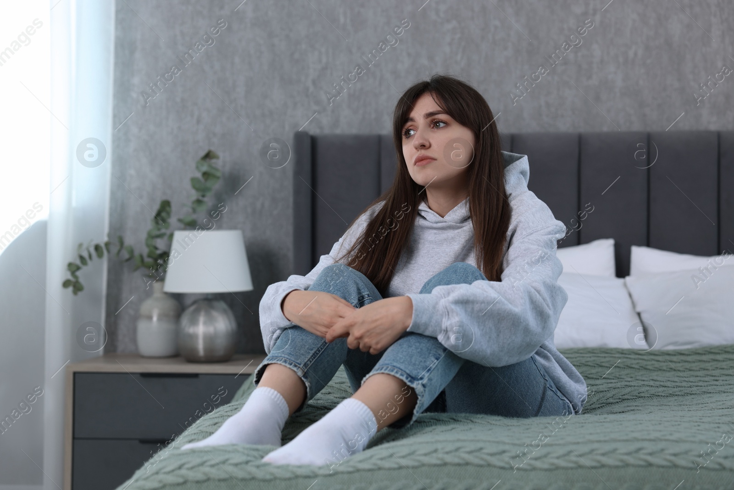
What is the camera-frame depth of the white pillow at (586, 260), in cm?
218.0
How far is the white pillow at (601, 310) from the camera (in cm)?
191.4
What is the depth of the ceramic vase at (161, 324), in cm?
233.6
